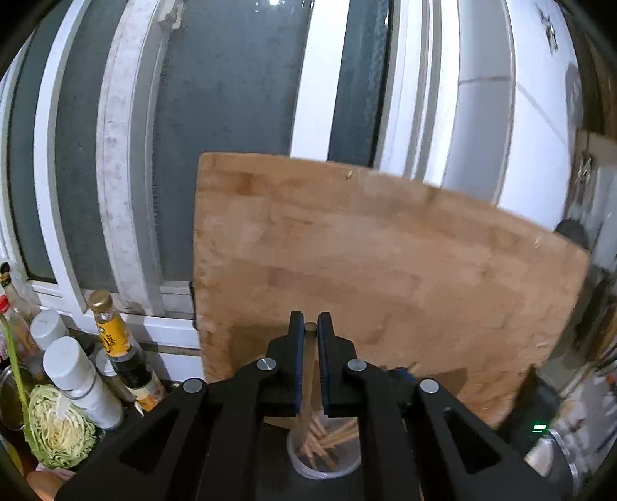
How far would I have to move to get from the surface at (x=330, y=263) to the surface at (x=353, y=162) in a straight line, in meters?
0.188 m.
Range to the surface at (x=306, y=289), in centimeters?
23.1 cm.
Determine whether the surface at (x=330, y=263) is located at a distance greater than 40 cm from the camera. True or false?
False.
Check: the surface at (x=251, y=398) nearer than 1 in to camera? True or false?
False.
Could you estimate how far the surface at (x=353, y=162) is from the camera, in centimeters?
32.8 cm.
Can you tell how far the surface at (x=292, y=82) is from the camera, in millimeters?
197 mm.
